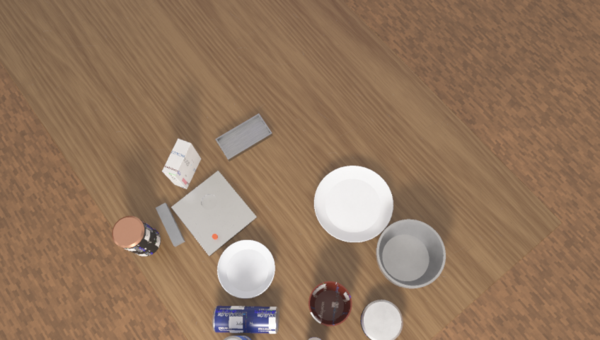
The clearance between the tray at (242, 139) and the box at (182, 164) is 52 mm.
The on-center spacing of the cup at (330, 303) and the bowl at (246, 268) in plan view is 192 mm.
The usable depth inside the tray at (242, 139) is 12 mm.
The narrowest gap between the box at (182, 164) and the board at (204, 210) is 14 mm.
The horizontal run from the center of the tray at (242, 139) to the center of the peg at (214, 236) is 245 mm.
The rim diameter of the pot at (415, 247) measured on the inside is 132 mm.
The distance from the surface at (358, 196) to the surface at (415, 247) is 168 mm.
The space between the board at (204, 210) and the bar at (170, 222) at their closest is 6 mm.
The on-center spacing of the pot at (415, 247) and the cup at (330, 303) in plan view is 196 mm.
